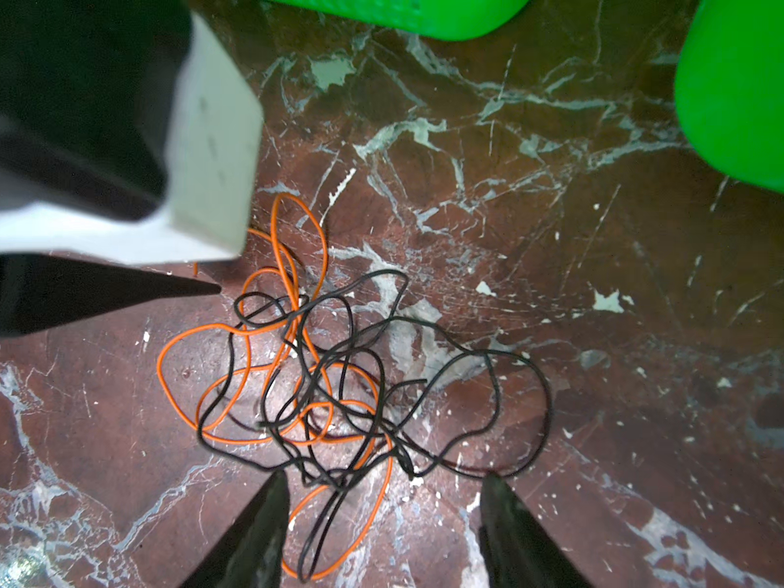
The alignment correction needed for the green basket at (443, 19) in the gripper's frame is 0.03 m right and 0.12 m up.
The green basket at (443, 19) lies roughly 0.15 m from the fingertips.
